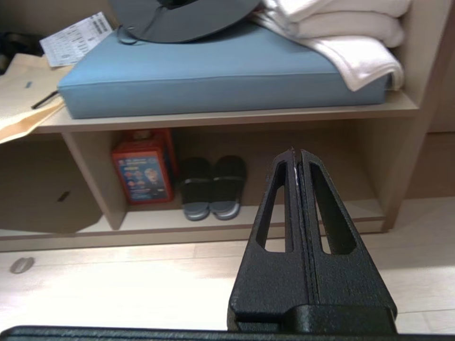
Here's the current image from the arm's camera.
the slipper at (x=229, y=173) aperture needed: 9.7 centimeters
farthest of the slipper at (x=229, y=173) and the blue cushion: the slipper
